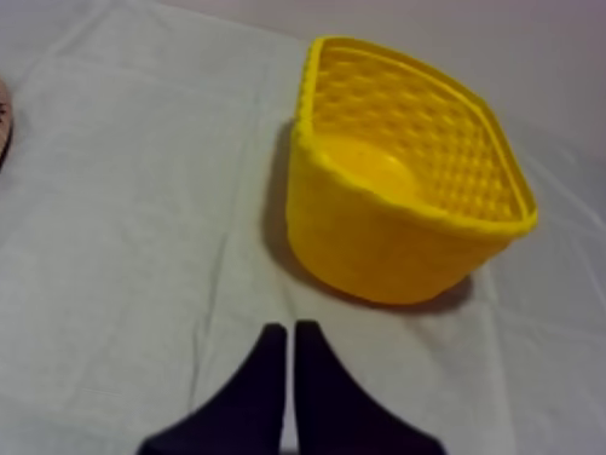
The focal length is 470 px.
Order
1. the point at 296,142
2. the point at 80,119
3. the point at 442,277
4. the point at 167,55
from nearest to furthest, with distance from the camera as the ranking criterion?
1. the point at 296,142
2. the point at 442,277
3. the point at 80,119
4. the point at 167,55

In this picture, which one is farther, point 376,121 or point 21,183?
point 376,121

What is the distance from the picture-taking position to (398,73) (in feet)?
1.389

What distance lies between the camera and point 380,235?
276mm

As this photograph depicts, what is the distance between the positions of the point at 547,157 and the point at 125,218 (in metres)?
0.575

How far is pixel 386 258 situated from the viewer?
11.54 inches

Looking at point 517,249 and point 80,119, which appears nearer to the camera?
point 80,119

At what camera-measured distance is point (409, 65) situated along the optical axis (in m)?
0.419

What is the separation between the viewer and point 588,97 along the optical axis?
62.1 cm

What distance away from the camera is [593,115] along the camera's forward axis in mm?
640

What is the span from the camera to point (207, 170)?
388 mm

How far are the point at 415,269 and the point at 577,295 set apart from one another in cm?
25.0

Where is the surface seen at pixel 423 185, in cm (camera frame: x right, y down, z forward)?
(12.0, -4.1, 45.6)

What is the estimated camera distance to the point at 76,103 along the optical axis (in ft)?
1.301

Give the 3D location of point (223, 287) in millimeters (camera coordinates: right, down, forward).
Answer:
(-54, 40, 314)

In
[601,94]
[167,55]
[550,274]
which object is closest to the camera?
[550,274]

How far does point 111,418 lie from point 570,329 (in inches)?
15.49

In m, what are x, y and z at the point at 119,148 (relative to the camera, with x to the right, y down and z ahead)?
(-0.156, -0.067, 0.374)

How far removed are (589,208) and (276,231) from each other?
461 mm

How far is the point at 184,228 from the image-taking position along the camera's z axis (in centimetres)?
33.9

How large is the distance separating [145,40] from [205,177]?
0.244m

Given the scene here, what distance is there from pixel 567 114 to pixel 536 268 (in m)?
0.356

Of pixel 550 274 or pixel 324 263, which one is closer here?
pixel 324 263
